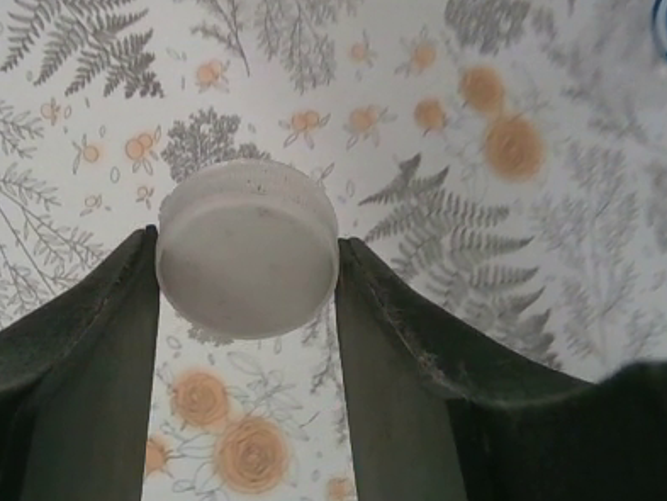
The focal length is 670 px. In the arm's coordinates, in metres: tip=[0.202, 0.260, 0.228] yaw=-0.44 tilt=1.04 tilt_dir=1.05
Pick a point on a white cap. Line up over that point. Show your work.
White cap: at (246, 243)
Spot straight below the gripper: (250, 249)
Gap right in the image ≈ -0.002 m
Gap up in the image ≈ 0.001 m
Image right, in the arm's axes = (cos(yaw), sin(yaw)) = (cos(-0.44), sin(-0.44)) = (0.905, -0.426)
Image up, in the arm's axes = (-sin(yaw), cos(yaw)) = (0.426, 0.905)
Move = gap right · image right + gap up · image up = -0.002 · (0.905, -0.426) + 0.001 · (0.426, 0.905) = (-0.001, 0.002) m
New position = tip + move = (0.202, 0.260) + (-0.001, 0.002) = (0.201, 0.262) m
Length of the move = √((-0.001)² + 0.002²) = 0.002 m
Lined up already (within 0.02 m)? 0.002 < 0.02, so yes
